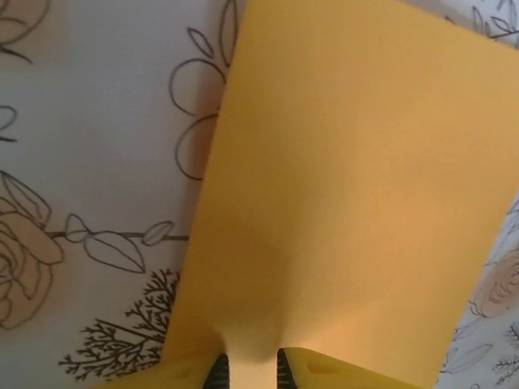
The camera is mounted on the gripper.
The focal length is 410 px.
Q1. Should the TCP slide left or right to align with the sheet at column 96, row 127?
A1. left

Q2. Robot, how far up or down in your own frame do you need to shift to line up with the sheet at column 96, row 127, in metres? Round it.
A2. up: 0.06 m

